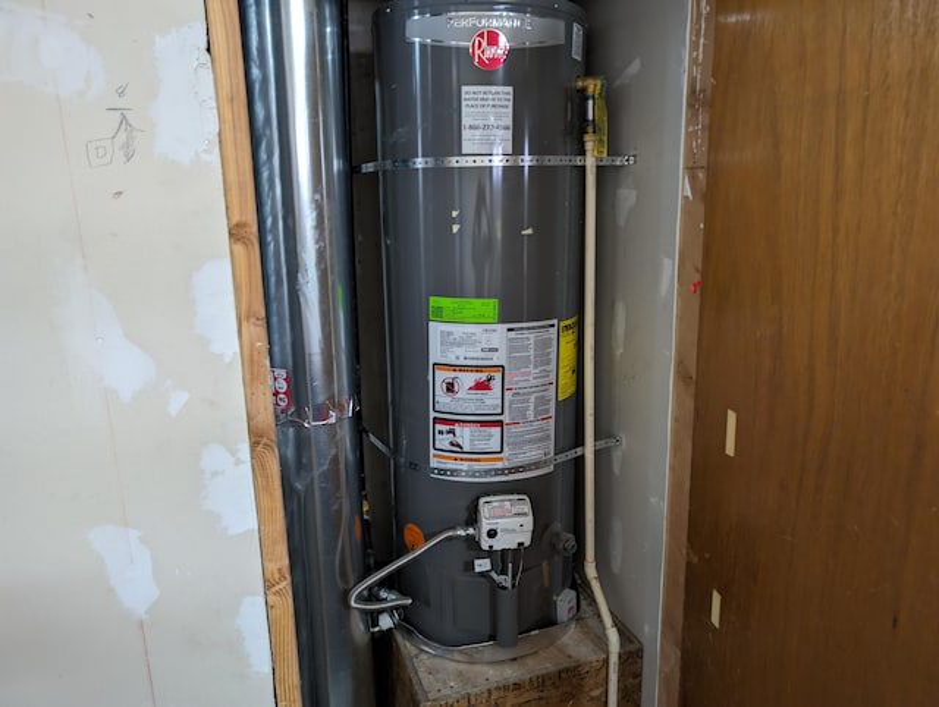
1. So how long's the white pipe?
[A] 3 ft
[B] 8 ft
[C] 13 ft
[D] 5 ft
D
2. What depth would a depth sensor at the camera report for the yellow warning label located at (567,358)?
[A] 7 ft
[B] 4 ft
[C] 2 ft
[D] 1 ft
A
3. is the metal bracket on wall located at (495,163) thinner than 0.2 ft across
[A] Yes
[B] No
A
4. Please work out how wide the white warning label located at (492,396) is.
[A] 5 ft
[B] 1 ft
[C] 3 ft
[D] 2 ft
B
5. The white pipe is how far from the camera?
[A] 2 ft
[B] 3 ft
[C] 14 ft
[D] 7 ft
D
